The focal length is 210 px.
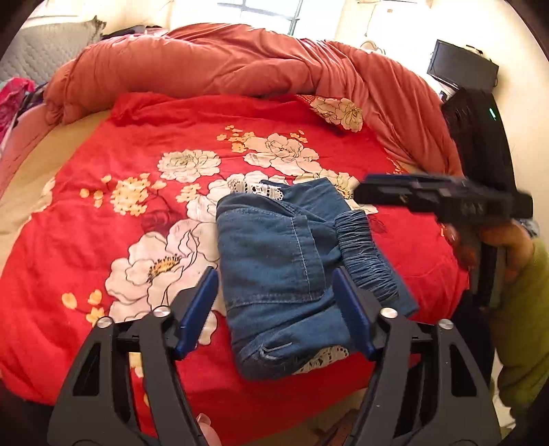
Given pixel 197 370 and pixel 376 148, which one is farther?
pixel 376 148

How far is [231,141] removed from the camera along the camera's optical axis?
0.411 meters

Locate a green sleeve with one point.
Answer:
(525,326)

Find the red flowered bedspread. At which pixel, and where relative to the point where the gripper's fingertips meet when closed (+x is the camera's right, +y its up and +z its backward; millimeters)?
[103,206], offset (-232, 53, -89)

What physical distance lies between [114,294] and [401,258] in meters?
0.342

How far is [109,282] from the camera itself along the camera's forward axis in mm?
152

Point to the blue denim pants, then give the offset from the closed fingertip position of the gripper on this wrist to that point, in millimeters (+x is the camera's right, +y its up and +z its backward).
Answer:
(268, 257), offset (-4, 5, -35)

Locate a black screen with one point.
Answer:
(460, 65)

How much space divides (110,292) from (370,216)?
35.5cm

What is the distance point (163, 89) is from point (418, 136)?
2.538 feet

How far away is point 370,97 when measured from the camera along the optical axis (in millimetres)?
573

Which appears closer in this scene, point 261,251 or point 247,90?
point 261,251

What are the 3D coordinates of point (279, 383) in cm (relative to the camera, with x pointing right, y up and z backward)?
(0.5, -13.0, -13.1)

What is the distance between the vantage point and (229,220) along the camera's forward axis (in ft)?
0.630

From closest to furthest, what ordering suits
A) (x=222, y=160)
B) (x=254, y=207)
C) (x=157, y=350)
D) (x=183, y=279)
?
(x=157, y=350) < (x=183, y=279) < (x=254, y=207) < (x=222, y=160)

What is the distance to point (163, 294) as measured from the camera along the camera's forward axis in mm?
157

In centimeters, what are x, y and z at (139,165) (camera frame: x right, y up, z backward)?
(-22.8, 9.1, -29.8)

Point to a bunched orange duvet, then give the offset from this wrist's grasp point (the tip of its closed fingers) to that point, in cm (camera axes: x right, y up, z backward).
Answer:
(223,62), offset (-14.4, 48.5, -34.1)

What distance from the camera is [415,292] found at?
0.208m

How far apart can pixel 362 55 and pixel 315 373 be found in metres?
0.860

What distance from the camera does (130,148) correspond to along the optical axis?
0.329 m

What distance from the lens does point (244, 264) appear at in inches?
6.37
